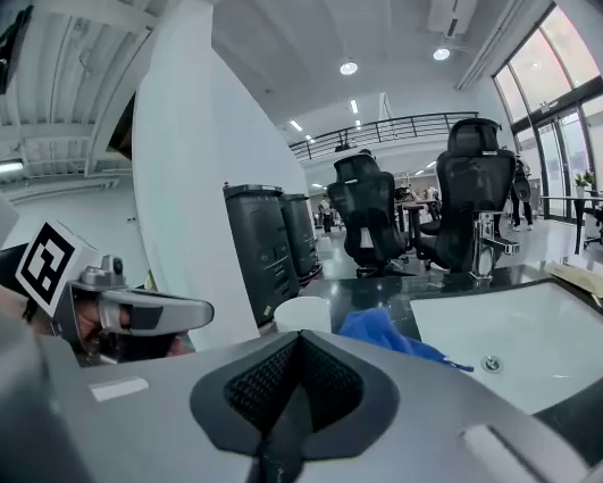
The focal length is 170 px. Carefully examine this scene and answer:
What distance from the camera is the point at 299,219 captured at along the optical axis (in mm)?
1875

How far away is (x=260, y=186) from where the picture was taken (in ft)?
3.530

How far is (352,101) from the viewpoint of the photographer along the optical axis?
4.989 meters

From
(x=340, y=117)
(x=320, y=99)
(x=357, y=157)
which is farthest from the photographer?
(x=340, y=117)

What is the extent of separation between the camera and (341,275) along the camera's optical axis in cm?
203.4

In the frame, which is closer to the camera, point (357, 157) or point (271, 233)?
point (357, 157)

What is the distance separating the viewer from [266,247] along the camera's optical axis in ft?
3.739

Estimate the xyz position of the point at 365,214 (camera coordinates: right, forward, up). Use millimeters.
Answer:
(461, 1193, 200)

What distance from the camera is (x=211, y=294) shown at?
58.4cm

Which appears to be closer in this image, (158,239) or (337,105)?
(158,239)

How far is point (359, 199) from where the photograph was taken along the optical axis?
1.155 m

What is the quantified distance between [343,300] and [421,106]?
7.314 meters

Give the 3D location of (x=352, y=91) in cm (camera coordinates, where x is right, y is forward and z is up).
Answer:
(169.1, 461.6, 507.7)

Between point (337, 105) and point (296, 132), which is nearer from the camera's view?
point (337, 105)

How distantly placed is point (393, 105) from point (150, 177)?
285.72 inches

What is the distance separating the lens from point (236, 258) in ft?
2.387

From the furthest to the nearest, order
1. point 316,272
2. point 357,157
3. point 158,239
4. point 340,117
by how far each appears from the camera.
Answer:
point 340,117, point 316,272, point 357,157, point 158,239

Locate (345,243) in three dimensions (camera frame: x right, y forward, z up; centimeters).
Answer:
(38.1, 144.5, -1.8)

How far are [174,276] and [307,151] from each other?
254.56 inches

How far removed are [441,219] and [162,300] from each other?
1147 mm

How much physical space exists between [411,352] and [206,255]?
0.653 metres

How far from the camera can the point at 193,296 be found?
0.537m

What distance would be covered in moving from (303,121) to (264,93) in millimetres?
1736
